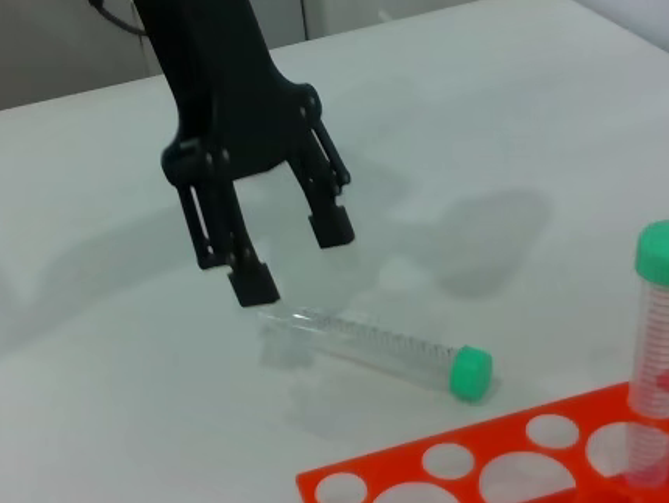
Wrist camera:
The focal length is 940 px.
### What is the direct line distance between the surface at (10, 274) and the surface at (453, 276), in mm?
It's about 253 mm.

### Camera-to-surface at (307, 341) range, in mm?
About 467 mm from the camera.

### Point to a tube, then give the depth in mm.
(380, 349), 457 mm

